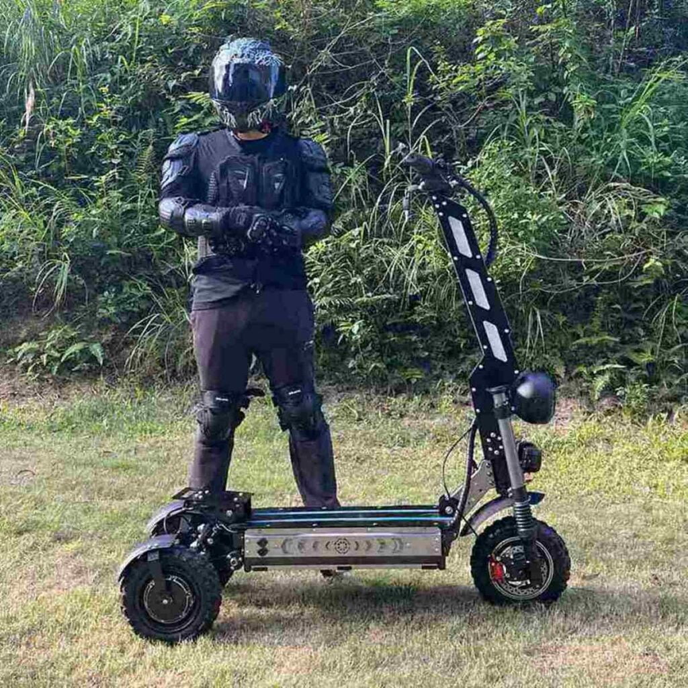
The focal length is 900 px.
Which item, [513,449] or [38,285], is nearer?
[513,449]

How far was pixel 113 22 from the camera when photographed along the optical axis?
832cm

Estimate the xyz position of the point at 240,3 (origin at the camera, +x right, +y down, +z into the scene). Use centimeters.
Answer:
(-89, -293, 773)

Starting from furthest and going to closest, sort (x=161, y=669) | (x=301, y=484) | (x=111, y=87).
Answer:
(x=111, y=87) → (x=301, y=484) → (x=161, y=669)

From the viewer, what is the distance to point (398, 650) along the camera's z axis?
118 inches

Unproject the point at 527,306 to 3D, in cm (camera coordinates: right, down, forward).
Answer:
(134, -28, 657)

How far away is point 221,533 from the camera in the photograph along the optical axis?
10.8 feet

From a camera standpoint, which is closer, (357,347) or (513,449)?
(513,449)

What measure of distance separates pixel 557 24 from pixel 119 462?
4.82 meters

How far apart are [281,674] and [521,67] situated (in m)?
5.55

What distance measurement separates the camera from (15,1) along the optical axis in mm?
8383

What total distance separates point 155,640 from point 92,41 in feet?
21.7

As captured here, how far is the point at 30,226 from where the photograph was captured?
24.0ft

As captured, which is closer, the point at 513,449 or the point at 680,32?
the point at 513,449

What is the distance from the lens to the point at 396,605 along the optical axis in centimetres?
340

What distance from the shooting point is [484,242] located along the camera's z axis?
256 inches

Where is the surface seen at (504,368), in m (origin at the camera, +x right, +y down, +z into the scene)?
(0.58, 0.09, 3.23)

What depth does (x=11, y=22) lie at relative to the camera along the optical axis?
830cm

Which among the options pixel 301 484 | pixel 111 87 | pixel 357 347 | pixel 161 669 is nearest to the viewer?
pixel 161 669

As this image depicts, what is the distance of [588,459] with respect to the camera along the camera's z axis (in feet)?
18.0

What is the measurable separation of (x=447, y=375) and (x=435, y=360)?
159 mm

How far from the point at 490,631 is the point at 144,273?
4.99 metres

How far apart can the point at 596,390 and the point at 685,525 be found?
6.18ft
